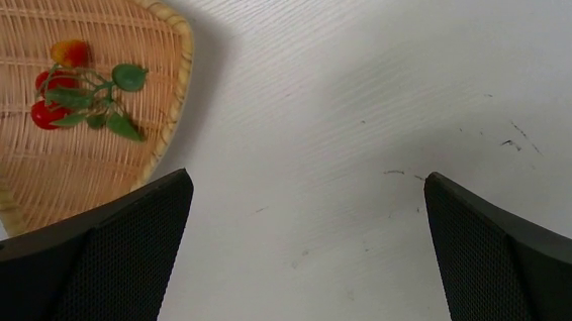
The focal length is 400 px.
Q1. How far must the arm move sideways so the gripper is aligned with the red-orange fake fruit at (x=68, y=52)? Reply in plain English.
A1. The lateral move that lines the hand up with the red-orange fake fruit at (x=68, y=52) is 18.9 centimetres to the left.

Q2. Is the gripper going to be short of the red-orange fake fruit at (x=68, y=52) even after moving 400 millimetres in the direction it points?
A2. no

